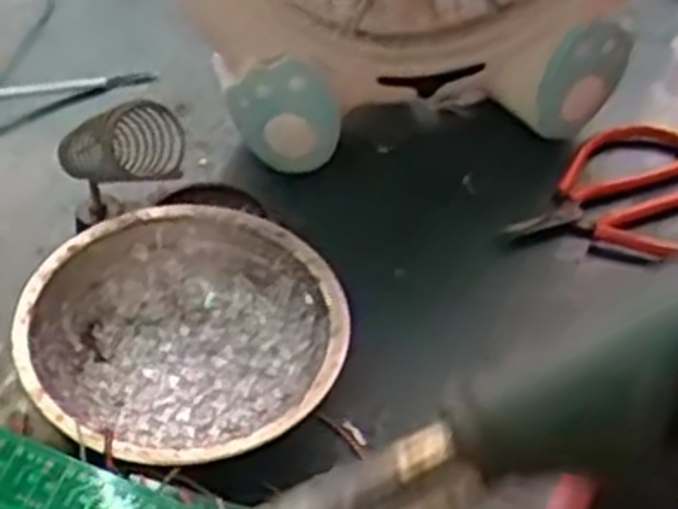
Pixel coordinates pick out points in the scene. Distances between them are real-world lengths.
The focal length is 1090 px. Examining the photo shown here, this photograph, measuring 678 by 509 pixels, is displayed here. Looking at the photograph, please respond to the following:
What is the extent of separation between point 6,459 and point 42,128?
238mm

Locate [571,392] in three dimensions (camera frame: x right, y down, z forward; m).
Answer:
(0.056, 0.034, 0.274)

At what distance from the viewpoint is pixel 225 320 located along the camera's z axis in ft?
1.542

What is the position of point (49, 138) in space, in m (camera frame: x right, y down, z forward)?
(-0.149, -0.060, 0.552)

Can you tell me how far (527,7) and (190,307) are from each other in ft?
0.685

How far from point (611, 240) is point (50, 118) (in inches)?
11.23

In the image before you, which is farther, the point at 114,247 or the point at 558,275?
the point at 558,275

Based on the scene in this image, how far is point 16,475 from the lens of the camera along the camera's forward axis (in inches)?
14.48

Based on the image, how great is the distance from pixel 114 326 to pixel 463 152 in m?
0.198

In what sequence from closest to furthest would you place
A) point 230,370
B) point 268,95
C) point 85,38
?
point 230,370, point 268,95, point 85,38

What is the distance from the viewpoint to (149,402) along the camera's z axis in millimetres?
435

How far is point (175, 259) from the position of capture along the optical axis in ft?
1.537

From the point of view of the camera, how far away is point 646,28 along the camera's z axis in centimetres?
61.8

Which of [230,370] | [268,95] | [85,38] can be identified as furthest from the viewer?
[85,38]

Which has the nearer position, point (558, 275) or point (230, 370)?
point (230, 370)

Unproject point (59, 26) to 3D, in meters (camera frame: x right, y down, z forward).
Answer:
(-0.161, -0.132, 0.625)

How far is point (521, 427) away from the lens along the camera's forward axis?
0.907ft

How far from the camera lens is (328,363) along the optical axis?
409 mm

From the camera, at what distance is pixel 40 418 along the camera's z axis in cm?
39.3

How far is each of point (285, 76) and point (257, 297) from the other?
0.101m

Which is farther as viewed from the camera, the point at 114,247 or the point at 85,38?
the point at 85,38

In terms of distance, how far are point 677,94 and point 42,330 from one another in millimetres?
357

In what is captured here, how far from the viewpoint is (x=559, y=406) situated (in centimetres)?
27.5
